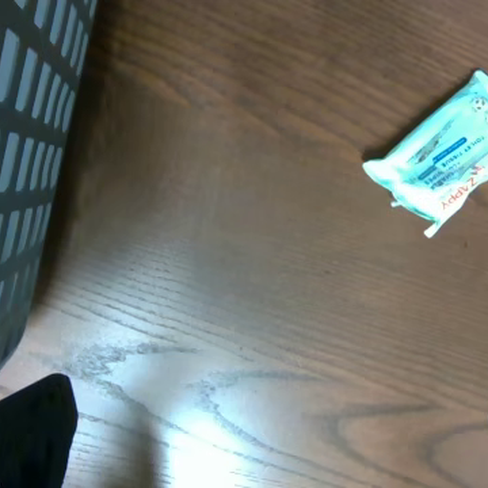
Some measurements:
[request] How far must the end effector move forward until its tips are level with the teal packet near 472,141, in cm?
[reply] Around 27.1 cm forward.
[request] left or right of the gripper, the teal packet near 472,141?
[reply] Right!
